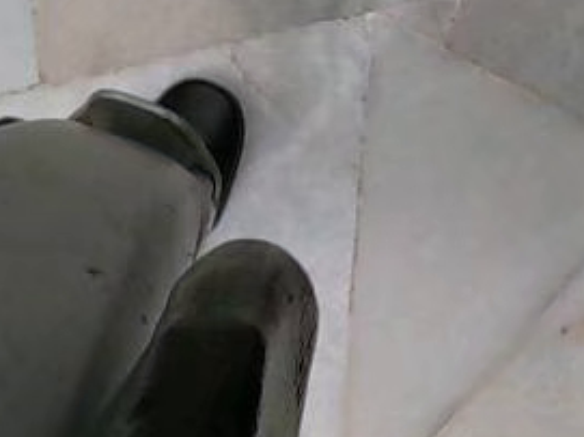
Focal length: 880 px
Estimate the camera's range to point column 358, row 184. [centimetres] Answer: 62.8 cm
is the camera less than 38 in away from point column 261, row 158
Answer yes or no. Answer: yes
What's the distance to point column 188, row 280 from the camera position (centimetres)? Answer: 8.7 cm
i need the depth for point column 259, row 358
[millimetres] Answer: 73 mm
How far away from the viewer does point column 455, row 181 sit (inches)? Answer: 24.7 in
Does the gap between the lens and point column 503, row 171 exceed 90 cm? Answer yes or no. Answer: no
